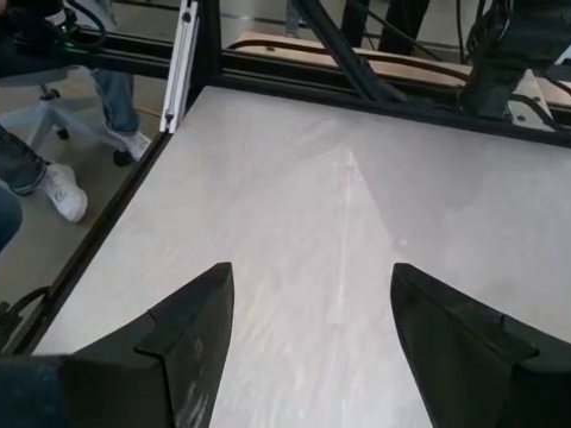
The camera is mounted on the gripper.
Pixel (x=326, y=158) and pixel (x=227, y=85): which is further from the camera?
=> pixel (x=227, y=85)
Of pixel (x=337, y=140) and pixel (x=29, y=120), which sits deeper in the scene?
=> pixel (x=29, y=120)
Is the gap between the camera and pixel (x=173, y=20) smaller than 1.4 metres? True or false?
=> false
